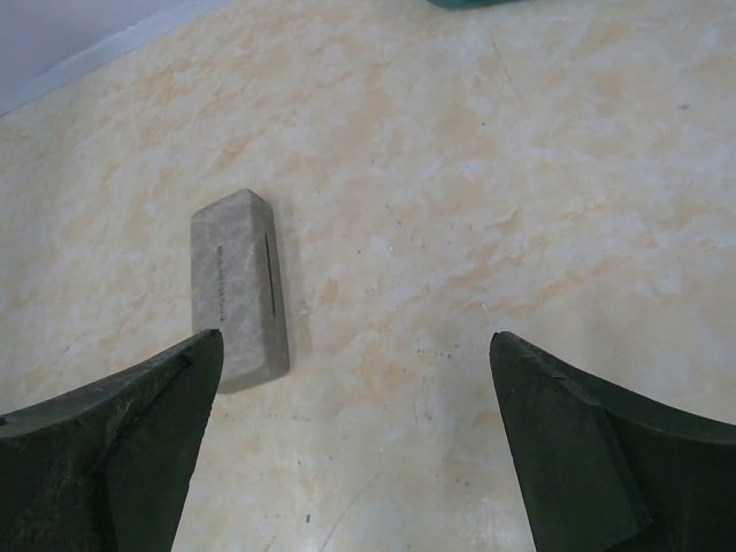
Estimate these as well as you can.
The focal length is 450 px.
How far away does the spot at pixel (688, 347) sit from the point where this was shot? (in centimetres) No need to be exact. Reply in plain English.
The spot at pixel (688, 347) lies at roughly 24 centimetres from the camera.
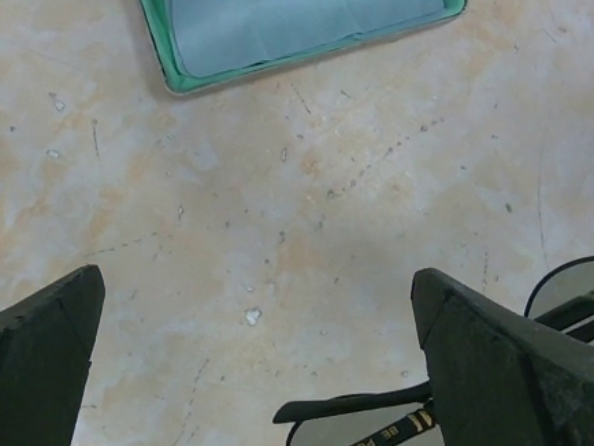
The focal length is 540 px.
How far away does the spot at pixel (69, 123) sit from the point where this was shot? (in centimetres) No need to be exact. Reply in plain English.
The spot at pixel (69, 123) lies at roughly 25 centimetres from the camera.
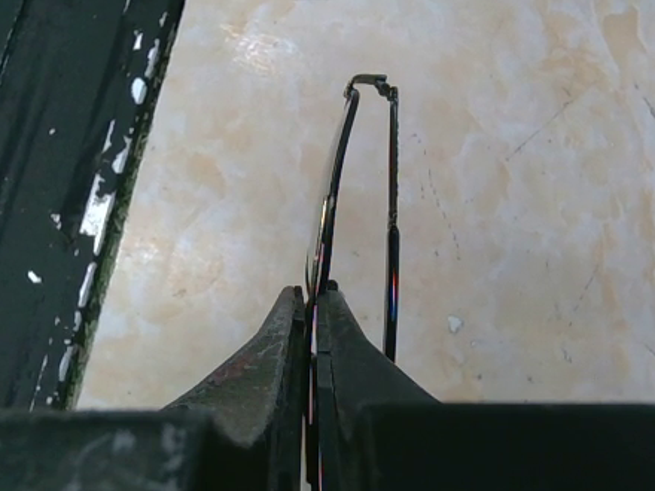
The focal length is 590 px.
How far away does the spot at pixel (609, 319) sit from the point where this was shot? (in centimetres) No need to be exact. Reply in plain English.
The spot at pixel (609, 319) lies at roughly 31 centimetres from the camera.
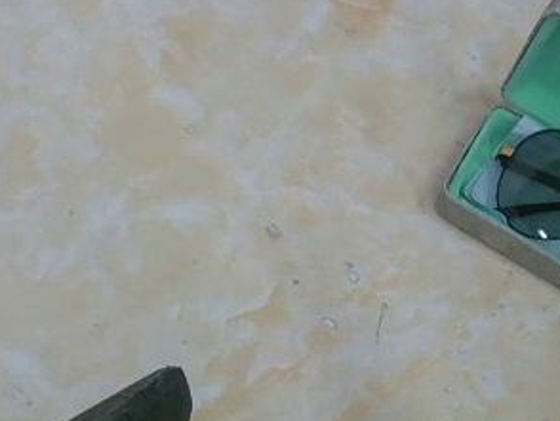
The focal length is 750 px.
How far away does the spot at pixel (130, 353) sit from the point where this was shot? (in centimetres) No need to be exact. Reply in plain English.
The spot at pixel (130, 353) lies at roughly 30 centimetres from the camera.
